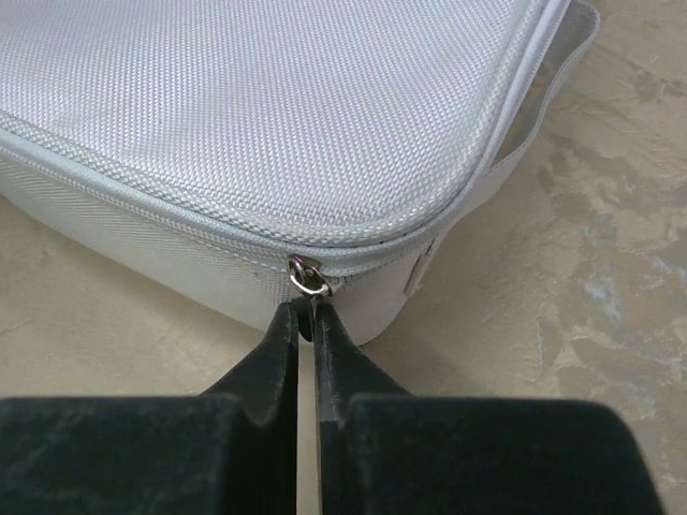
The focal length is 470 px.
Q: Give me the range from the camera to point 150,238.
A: Around 14.6 centimeters
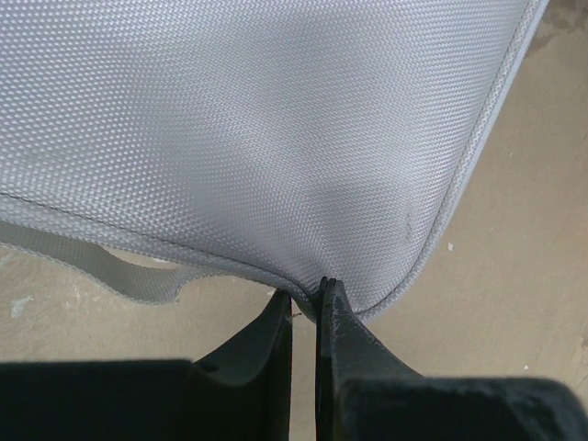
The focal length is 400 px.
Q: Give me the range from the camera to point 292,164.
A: Around 13.0 centimeters
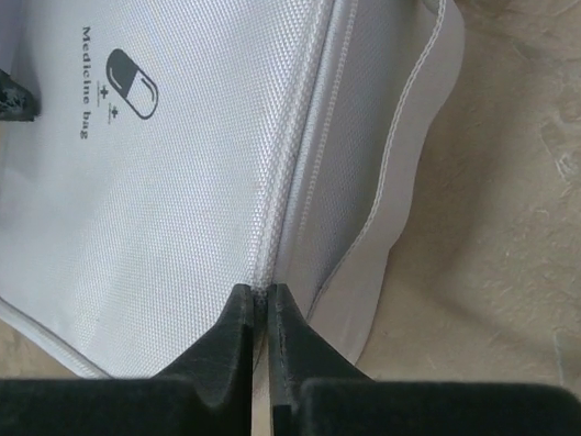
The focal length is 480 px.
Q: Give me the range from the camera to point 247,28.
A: Around 16.1 centimeters
